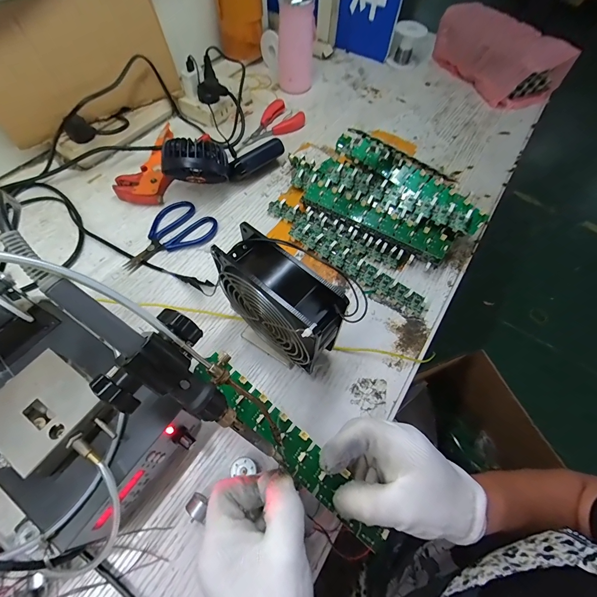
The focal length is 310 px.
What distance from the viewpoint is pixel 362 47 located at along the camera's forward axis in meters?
0.65

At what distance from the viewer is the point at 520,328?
3.726 feet

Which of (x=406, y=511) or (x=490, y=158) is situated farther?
(x=490, y=158)

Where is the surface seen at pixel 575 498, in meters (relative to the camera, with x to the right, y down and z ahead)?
(0.273, 0.197, 0.304)

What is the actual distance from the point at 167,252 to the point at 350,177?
0.868 feet

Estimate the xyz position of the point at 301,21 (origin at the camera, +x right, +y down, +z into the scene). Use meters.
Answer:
(0.005, -0.459, 0.511)

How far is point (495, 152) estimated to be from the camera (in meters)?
0.55

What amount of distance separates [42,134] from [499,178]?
0.69 m

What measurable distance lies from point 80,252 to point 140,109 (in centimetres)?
26.6

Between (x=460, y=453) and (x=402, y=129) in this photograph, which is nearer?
(x=402, y=129)

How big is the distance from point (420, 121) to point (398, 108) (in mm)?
58

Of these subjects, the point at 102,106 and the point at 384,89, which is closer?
the point at 102,106

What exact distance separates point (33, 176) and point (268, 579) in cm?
58.8

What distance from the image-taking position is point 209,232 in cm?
42.2

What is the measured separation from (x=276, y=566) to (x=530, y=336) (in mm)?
1287

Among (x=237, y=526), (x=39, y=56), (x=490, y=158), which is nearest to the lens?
(x=237, y=526)

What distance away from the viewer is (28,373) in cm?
22.8

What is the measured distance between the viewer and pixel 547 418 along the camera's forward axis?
1207mm

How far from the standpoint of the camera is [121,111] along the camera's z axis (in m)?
0.49

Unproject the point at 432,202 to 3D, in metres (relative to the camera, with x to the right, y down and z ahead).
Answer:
(0.166, -0.119, 0.383)

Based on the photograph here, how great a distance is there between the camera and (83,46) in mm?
418

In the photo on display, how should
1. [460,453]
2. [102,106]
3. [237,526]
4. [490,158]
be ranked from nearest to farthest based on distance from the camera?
[237,526]
[102,106]
[490,158]
[460,453]

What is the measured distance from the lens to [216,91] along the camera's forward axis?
1.687 feet
